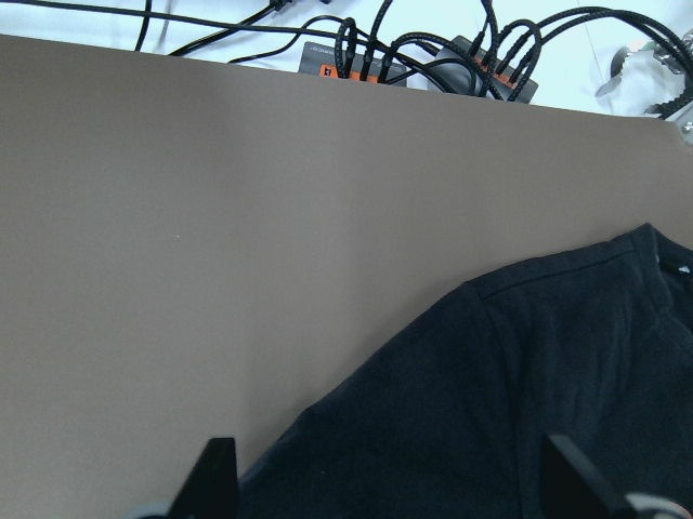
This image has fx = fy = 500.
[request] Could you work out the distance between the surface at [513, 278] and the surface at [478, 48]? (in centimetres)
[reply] roughly 23.8 centimetres
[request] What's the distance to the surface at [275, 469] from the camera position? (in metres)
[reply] roughly 0.237 metres
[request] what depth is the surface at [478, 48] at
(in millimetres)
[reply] roughly 445 millimetres
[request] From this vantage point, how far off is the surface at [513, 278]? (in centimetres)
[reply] roughly 31.6 centimetres
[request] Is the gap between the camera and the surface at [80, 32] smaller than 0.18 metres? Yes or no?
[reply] no
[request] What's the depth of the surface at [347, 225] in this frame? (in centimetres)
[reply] roughly 31.6 centimetres
